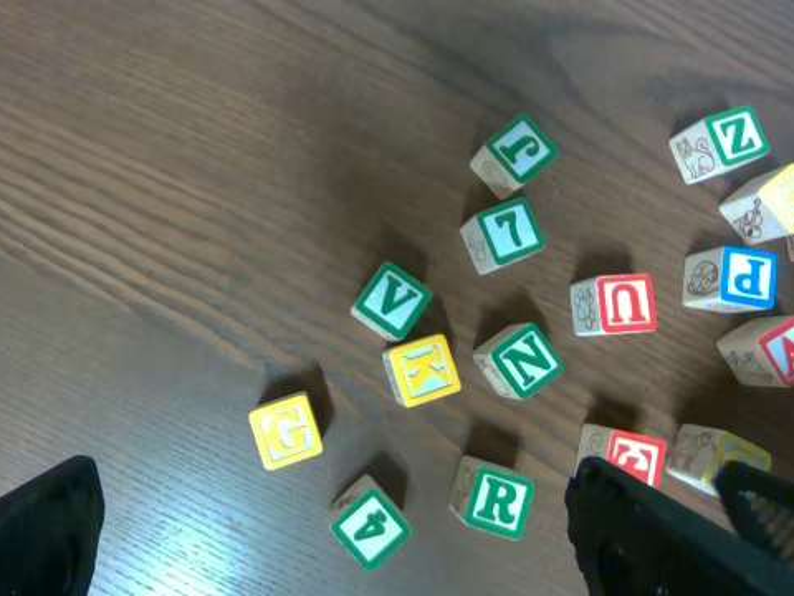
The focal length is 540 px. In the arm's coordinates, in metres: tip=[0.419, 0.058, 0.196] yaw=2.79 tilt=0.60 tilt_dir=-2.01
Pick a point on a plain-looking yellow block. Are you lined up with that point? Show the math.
Plain-looking yellow block: at (285, 429)
Spot straight below the gripper: (306, 414)
Error right in the picture ≈ -0.010 m
Error up in the picture ≈ -0.007 m
Picture right, in the arm's axes = (cos(yaw), sin(yaw)) = (cos(2.79), sin(2.79)) = (-0.939, 0.344)
Picture up, in the arm's axes = (-sin(yaw), cos(yaw)) = (-0.344, -0.939)
Move = error right * picture right + error up * picture up = -0.010 * (-0.939, 0.344) + (-0.007) * (-0.344, -0.939) = (0.012, 0.003) m
New position = tip + move = (0.419, 0.058) + (0.012, 0.003) = (0.431, 0.061) m
Length of the move = sqrt(0.012^2 + 0.003^2) = 0.012 m
Lined up (within 0.02 m)? 0.012 < 0.02, so yes
